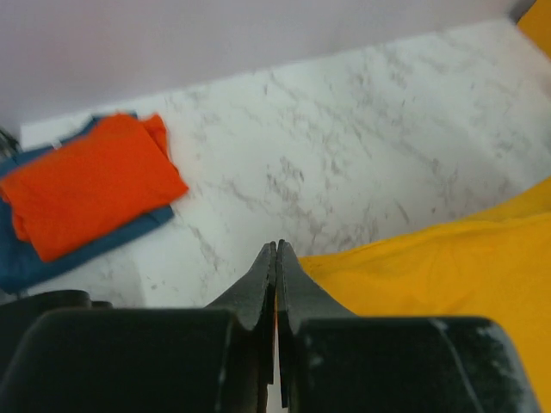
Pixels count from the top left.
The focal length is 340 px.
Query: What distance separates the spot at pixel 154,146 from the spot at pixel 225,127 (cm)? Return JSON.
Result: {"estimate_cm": 14.4}
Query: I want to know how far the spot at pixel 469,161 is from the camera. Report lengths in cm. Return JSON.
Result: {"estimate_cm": 62.0}
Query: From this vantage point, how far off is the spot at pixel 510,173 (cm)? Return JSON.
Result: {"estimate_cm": 61.2}
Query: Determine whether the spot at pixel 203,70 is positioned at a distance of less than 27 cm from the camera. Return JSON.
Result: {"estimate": false}
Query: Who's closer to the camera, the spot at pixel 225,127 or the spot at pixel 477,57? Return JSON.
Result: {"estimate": "spot at pixel 225,127"}
